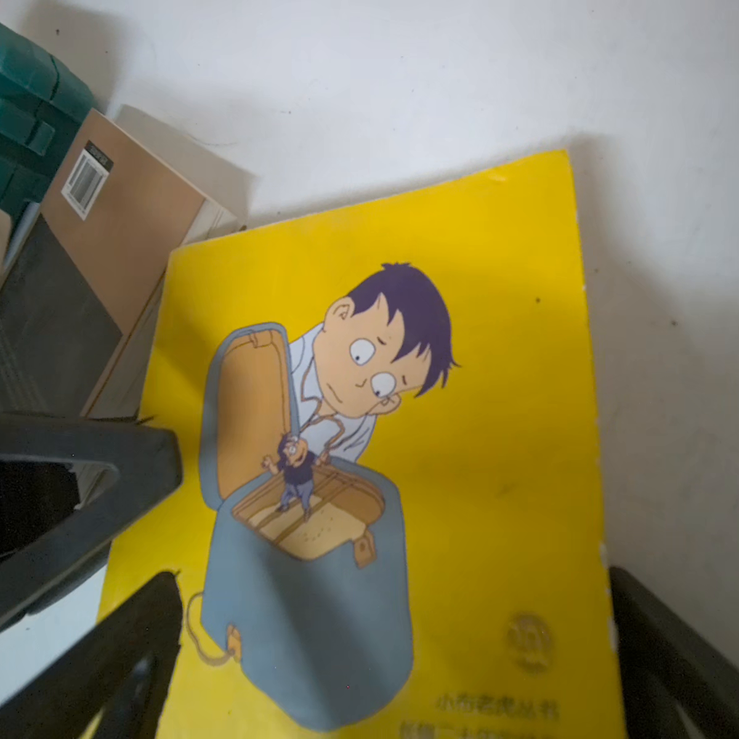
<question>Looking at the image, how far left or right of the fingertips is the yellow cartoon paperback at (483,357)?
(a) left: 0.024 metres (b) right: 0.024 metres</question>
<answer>b</answer>
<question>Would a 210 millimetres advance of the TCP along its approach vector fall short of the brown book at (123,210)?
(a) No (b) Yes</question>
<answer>a</answer>
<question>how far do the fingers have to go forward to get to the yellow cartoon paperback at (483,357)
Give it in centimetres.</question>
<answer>2.7 centimetres</answer>
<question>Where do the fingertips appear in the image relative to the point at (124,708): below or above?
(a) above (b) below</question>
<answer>a</answer>
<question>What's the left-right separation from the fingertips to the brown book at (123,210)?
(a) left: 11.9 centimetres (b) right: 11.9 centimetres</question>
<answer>a</answer>
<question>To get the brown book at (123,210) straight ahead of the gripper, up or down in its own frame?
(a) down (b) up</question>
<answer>b</answer>
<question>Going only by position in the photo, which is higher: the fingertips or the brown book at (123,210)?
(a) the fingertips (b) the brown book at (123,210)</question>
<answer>b</answer>
